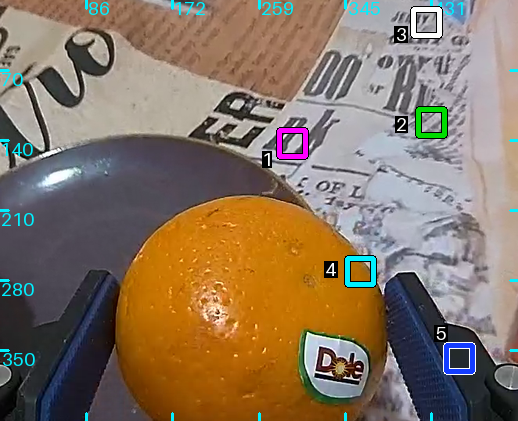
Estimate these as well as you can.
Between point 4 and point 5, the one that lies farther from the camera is point 4.
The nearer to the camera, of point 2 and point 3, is point 2.
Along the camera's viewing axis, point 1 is 27.2 cm out.
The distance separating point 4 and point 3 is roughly 31.2 cm.
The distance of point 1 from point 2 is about 9.8 cm.
